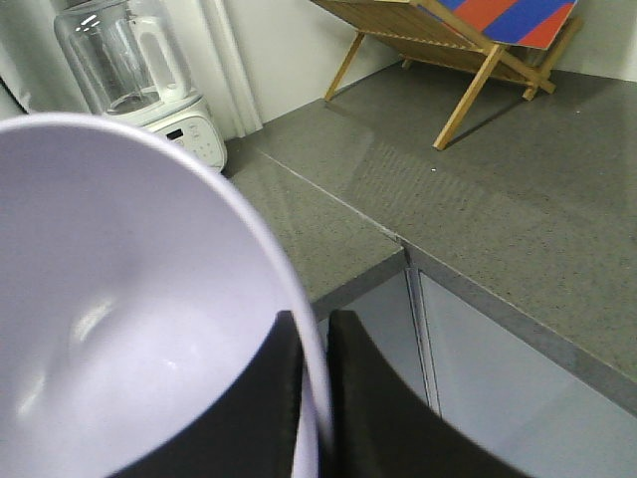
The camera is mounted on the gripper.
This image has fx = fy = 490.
please estimate depth for the blender at (134, 60)
Don't use digits. Nine hundred sixty-two millimetres
Say whether the point at (574, 436) is located less than 800 millimetres from the camera that shot this. True or false? True
distance from camera to the point at (222, 24)? Don't use digits. One thousand sixty-two millimetres
depth of the point at (235, 144)
Don't use digits. One thousand one hundred fifty-two millimetres
